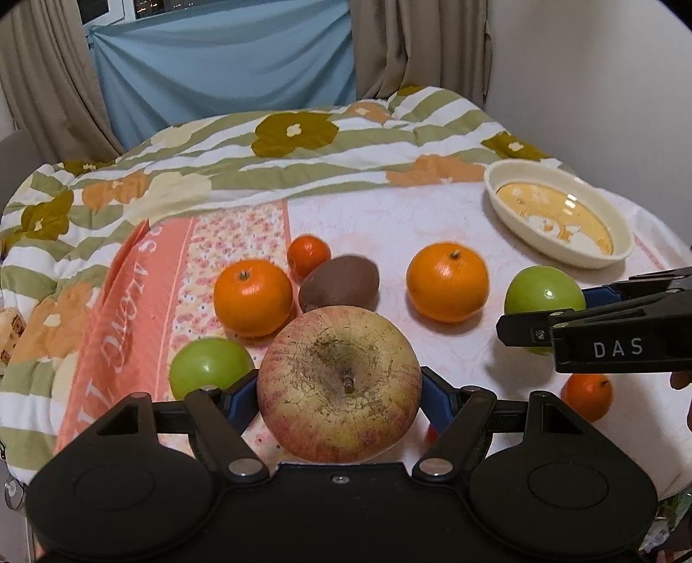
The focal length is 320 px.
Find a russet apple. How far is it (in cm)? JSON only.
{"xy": [340, 383], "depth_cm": 11.6}
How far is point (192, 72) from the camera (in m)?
1.037
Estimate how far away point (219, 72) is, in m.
1.075
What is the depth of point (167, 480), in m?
0.051
